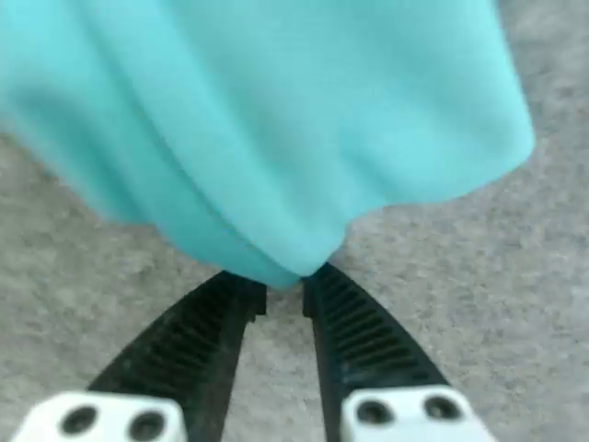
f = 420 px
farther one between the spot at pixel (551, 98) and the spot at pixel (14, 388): spot at pixel (14, 388)
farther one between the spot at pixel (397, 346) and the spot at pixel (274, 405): spot at pixel (274, 405)
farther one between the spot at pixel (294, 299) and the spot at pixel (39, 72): spot at pixel (294, 299)
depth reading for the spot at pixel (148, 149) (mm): 104
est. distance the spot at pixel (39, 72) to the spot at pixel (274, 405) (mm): 132
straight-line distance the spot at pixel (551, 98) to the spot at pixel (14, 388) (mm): 201
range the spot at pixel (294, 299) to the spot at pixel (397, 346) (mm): 41
